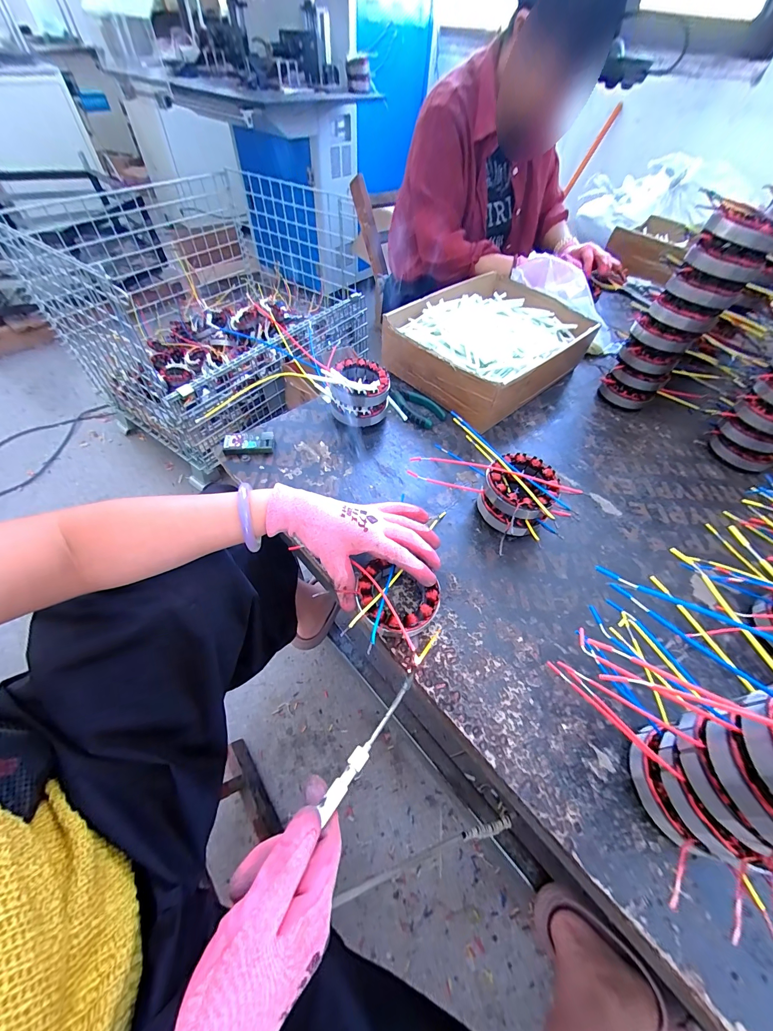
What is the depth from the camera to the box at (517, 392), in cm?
62.6
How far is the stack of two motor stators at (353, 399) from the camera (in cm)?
53.3
